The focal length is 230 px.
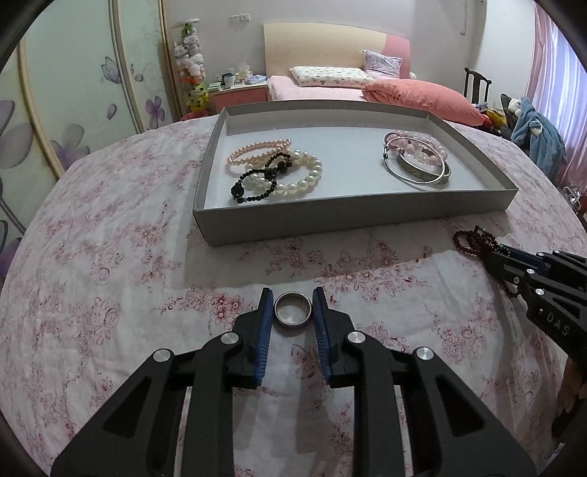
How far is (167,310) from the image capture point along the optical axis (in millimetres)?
122

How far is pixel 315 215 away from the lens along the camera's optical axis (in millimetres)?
144

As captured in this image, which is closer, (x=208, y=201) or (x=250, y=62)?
(x=208, y=201)

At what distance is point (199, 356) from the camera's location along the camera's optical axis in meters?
0.063

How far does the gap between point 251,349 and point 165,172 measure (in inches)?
8.96

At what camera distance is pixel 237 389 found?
0.095 m

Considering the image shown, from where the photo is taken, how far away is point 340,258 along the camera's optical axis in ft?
0.485

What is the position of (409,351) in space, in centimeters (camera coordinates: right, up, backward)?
(6.7, -6.5, -10.6)

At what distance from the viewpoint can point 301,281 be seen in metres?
0.137

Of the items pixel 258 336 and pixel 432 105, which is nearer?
pixel 258 336

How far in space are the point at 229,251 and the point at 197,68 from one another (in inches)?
80.22

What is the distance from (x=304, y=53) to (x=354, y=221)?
7.073ft

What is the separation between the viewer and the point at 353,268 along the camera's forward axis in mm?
143

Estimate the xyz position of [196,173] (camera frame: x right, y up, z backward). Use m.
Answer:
(-0.100, 0.068, -0.213)

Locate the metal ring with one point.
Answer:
(294,309)

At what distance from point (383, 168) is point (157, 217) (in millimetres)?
224

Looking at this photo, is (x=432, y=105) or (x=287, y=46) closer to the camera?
(x=432, y=105)

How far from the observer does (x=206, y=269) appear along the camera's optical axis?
14.2 centimetres

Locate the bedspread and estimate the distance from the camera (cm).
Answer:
(110, 294), 12.5 cm
